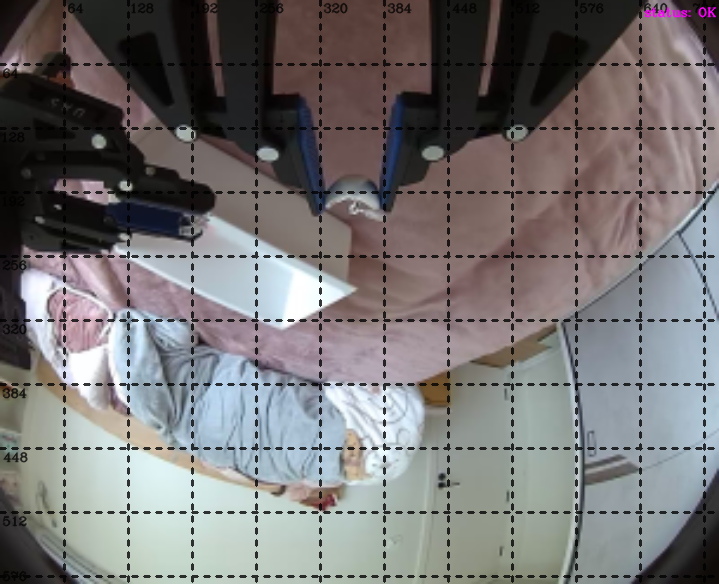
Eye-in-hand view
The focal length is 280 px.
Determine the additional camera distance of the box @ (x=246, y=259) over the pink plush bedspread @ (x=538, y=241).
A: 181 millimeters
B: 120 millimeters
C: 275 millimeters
B: 120 millimeters
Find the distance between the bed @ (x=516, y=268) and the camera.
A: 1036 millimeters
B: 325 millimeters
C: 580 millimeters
B: 325 millimeters
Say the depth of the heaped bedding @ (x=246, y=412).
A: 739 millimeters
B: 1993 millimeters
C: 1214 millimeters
A: 739 millimeters
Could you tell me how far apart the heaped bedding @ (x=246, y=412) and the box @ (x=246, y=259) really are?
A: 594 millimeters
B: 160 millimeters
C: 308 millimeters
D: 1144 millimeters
A: 594 millimeters
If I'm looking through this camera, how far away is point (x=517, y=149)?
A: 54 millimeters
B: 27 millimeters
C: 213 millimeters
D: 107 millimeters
C: 213 millimeters
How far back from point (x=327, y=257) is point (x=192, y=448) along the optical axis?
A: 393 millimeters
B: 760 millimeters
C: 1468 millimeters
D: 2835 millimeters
A: 393 millimeters
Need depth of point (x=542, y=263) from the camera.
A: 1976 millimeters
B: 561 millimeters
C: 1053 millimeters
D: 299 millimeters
D: 299 millimeters
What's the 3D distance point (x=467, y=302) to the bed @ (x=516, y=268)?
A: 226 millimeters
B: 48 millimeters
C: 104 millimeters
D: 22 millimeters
C: 104 millimeters
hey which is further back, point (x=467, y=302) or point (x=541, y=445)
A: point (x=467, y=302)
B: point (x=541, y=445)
B: point (x=541, y=445)
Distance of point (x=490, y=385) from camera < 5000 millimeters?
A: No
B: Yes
B: Yes
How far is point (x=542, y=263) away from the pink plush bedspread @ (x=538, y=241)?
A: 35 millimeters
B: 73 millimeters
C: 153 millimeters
A: 35 millimeters
